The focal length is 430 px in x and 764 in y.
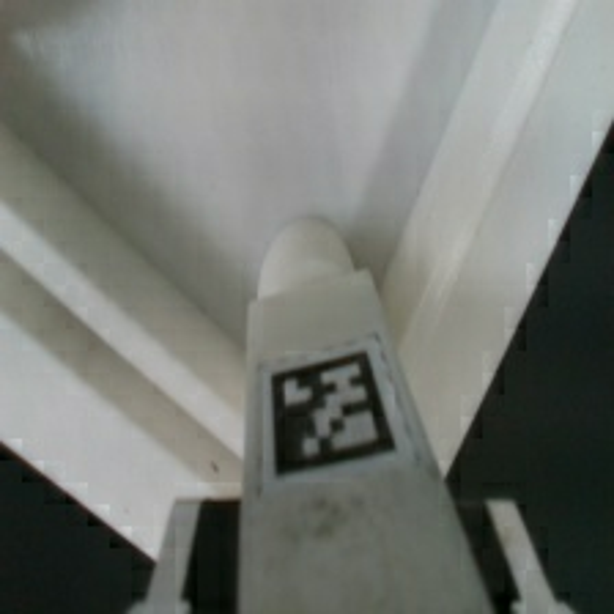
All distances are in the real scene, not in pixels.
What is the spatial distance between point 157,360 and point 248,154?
4.3 cm

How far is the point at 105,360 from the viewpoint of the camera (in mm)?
113

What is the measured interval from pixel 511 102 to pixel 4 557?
0.587ft

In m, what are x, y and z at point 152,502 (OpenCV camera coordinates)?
(-0.043, 0.031, 0.118)

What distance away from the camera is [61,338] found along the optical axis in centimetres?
11.0

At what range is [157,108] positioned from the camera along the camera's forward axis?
12.5cm

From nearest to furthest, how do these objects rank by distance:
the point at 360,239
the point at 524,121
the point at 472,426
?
the point at 524,121 → the point at 360,239 → the point at 472,426

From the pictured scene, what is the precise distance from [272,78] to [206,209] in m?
0.030

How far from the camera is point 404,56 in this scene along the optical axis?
0.128 meters

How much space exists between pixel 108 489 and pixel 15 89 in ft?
0.222

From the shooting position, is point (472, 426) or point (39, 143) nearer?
point (39, 143)

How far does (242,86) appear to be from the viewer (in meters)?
0.126

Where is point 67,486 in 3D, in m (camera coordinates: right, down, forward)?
(-0.065, 0.027, 0.115)

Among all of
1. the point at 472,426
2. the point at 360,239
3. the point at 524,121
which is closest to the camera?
the point at 524,121

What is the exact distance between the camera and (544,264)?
0.381 feet

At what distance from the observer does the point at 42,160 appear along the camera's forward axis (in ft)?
0.408

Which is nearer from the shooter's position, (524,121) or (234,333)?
(524,121)

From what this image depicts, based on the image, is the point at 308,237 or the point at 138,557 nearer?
the point at 308,237

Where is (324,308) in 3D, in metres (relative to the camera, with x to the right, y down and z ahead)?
(0.003, 0.001, 0.097)

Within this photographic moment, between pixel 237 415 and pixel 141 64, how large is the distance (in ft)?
0.203

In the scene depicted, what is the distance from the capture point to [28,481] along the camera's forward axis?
0.481 ft

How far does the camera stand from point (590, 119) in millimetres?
110
